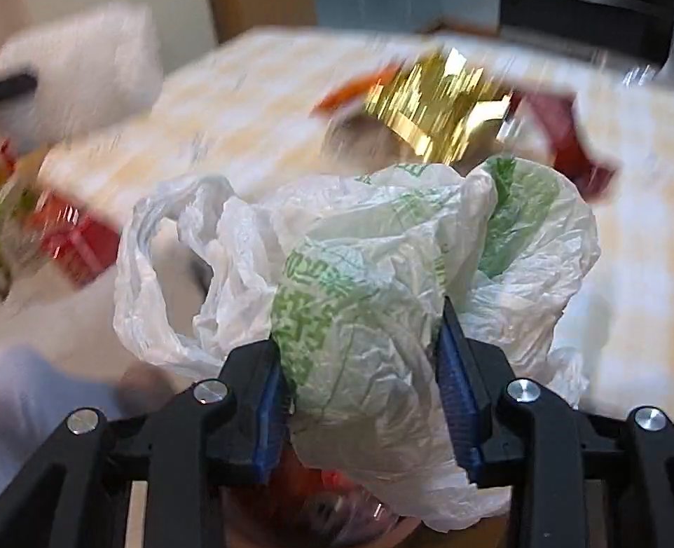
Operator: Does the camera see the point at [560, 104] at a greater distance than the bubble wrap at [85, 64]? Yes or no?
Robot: Yes.
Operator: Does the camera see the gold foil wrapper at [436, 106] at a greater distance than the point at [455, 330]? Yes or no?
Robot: Yes.
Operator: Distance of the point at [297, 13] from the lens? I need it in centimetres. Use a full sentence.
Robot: Seen from the camera, the point at [297, 13] lies at a depth of 113.7 centimetres.
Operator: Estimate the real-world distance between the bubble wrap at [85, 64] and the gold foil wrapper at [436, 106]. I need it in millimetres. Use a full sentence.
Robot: The distance separating the bubble wrap at [85, 64] and the gold foil wrapper at [436, 106] is roughly 318 millimetres.
